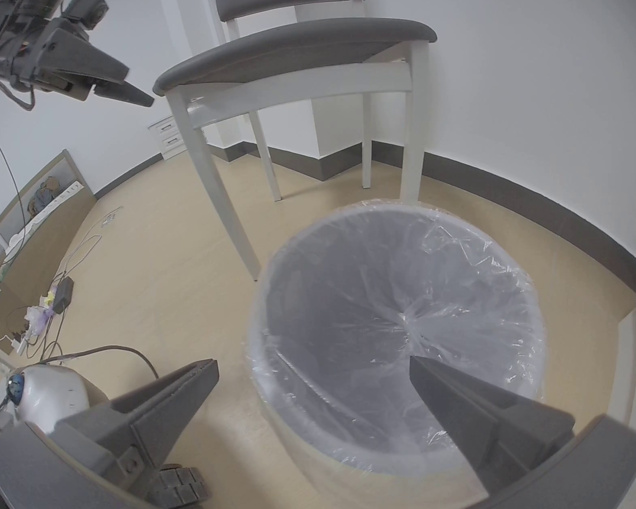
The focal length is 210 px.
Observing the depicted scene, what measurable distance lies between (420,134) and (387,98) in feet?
1.93

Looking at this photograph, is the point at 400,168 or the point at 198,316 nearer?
the point at 198,316

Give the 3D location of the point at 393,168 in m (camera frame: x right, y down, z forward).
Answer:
(0.318, -0.359, 0.816)

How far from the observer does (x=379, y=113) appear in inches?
28.81

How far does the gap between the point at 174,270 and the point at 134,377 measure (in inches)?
13.26

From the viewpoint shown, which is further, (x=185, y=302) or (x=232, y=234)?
(x=185, y=302)

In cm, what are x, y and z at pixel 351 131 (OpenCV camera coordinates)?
(13.6, -49.6, 77.3)

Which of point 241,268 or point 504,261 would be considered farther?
point 241,268

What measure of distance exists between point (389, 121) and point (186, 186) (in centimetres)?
115.8

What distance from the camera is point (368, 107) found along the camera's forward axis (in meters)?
0.53

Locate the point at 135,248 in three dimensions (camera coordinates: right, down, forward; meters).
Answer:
(-0.792, -0.029, 0.722)

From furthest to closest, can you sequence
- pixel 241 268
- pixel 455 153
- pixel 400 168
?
pixel 400 168 > pixel 455 153 > pixel 241 268

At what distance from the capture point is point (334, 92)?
0.753 feet

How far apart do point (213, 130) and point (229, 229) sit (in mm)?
1267

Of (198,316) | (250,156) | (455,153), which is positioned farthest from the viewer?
(250,156)

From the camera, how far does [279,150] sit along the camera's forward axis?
92.9cm

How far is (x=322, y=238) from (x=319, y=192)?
1.889ft

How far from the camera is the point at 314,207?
2.244ft

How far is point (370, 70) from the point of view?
0.21 m

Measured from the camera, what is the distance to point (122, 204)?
4.152ft

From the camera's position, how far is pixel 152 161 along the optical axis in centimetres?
203.2

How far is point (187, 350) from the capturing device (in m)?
0.38

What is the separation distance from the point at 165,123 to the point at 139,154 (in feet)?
1.75
